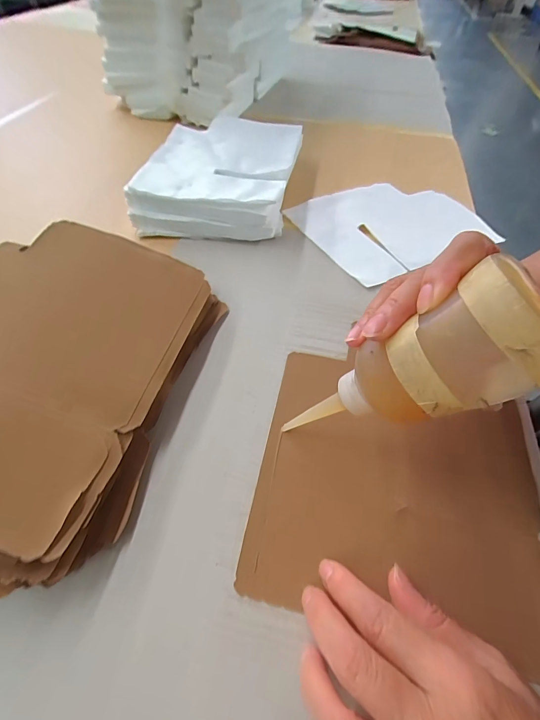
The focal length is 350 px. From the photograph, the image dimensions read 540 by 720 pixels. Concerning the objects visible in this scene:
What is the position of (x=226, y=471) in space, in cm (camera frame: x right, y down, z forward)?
(-3.1, 8.1, 25.6)

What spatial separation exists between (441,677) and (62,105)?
35.14 inches

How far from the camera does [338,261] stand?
40.9 cm

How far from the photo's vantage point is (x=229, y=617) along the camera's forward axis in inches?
8.04

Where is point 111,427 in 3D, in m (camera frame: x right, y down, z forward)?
(-0.109, 0.047, 0.242)

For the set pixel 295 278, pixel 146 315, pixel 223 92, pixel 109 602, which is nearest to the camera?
pixel 109 602

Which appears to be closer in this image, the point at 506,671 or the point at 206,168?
the point at 506,671

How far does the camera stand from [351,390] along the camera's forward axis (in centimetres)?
22.2

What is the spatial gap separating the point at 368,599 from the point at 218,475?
0.394ft

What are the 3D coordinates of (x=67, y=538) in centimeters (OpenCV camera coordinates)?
(-11.4, 10.1, 19.8)

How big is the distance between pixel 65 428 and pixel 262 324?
0.190 m

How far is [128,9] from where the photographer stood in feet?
1.714

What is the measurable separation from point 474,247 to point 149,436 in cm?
24.1

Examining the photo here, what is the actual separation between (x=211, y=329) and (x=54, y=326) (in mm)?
128

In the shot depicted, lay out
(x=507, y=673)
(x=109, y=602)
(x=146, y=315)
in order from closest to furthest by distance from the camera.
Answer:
(x=507, y=673), (x=109, y=602), (x=146, y=315)

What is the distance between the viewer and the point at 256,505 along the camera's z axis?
243mm

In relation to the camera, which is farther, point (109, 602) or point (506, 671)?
point (109, 602)

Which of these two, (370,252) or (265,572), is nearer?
(265,572)

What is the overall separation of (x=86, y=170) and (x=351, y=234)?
1.896 ft

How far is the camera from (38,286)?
0.289 metres

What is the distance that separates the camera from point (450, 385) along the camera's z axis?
0.567 feet

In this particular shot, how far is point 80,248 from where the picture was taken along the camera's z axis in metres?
0.318

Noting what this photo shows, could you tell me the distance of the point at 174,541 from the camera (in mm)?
230
